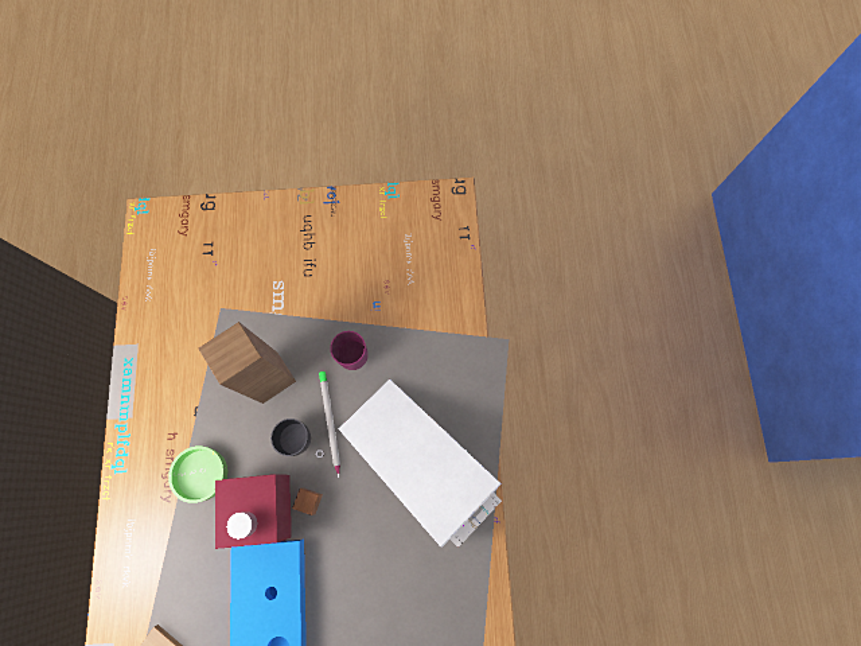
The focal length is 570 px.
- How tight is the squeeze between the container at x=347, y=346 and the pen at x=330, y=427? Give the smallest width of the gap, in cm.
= 2.2
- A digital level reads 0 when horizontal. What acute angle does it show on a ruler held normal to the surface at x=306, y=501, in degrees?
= 89
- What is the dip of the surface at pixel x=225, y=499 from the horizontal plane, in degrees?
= 0
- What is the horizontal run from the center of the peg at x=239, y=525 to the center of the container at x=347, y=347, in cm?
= 24.0
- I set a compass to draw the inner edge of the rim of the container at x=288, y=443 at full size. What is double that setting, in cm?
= 4.4
